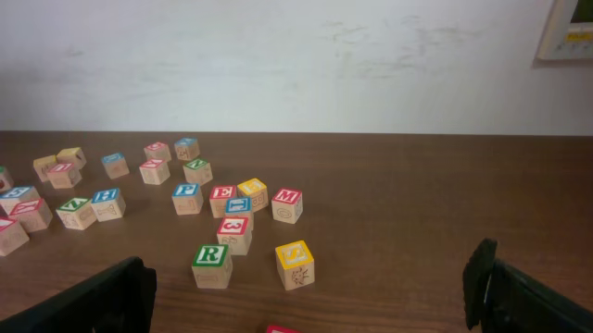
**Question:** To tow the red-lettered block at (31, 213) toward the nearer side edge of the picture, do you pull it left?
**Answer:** yes

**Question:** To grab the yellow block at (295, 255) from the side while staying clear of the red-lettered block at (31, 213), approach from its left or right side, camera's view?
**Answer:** right

